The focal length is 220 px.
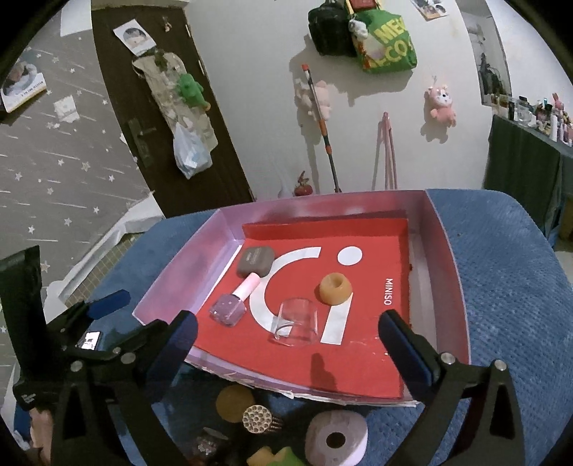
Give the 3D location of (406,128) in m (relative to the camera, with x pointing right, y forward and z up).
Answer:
(0.728, 1.046, 0.733)

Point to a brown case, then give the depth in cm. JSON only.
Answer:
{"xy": [255, 261], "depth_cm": 30.0}

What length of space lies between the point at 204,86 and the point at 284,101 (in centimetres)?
57.8

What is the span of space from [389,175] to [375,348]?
1.38 meters

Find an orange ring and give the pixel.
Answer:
(335, 288)

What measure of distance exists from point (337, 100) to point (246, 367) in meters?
1.38

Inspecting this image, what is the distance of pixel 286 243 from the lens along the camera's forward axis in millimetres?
338

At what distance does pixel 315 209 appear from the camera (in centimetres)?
30.1

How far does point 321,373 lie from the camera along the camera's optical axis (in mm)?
174

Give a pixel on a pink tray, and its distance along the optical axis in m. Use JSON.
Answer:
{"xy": [447, 269], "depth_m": 0.154}

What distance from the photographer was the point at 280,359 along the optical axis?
7.81 inches

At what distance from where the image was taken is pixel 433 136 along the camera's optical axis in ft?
3.29

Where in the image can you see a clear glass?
(296, 321)

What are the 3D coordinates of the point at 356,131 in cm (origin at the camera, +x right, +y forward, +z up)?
(43.2, 117.5, 72.6)

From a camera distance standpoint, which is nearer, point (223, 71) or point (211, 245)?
point (211, 245)

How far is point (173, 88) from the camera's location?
85.6 centimetres

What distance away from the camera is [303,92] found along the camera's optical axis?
3.485 ft

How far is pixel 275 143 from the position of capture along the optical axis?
4.563 feet

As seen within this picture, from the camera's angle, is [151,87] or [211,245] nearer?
[211,245]

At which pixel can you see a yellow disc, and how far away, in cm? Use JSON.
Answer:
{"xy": [234, 403], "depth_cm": 15.8}

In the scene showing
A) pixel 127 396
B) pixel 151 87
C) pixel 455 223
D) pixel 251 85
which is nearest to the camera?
pixel 127 396

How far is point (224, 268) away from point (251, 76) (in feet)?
4.49

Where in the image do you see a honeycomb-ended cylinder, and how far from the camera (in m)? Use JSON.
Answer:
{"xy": [256, 419], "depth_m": 0.134}
